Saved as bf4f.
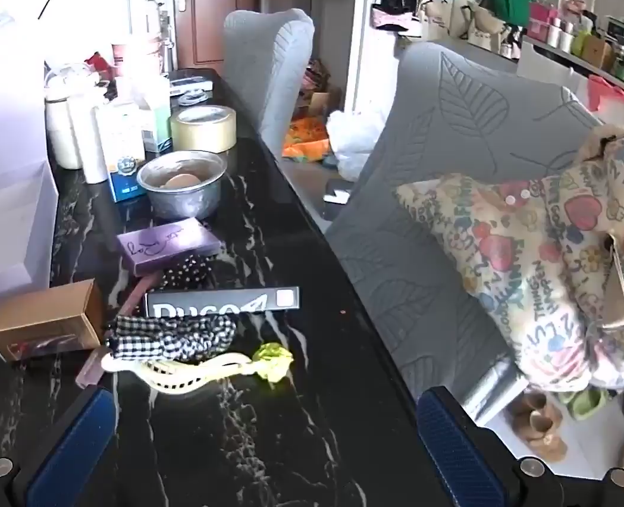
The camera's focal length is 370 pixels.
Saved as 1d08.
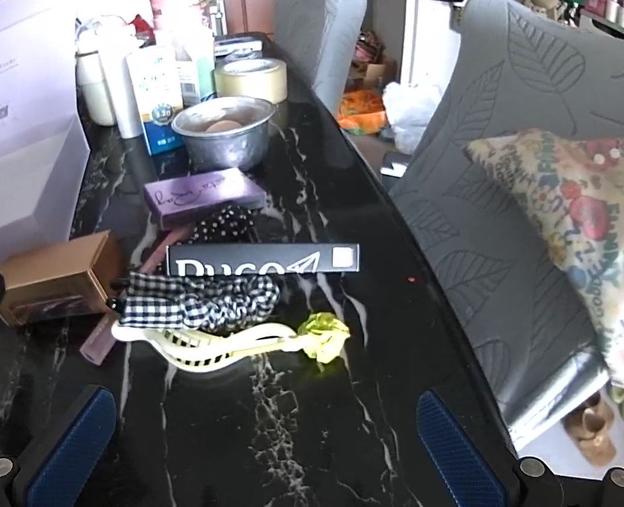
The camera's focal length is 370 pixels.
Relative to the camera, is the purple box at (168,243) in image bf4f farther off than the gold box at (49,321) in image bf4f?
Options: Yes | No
Yes
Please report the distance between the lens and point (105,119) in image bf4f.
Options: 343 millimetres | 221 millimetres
343 millimetres
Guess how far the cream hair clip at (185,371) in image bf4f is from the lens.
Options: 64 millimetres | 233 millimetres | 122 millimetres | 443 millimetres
233 millimetres
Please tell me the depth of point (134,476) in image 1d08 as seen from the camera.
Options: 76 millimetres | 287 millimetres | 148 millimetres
148 millimetres
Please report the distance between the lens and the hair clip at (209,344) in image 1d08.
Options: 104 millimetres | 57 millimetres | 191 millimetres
191 millimetres
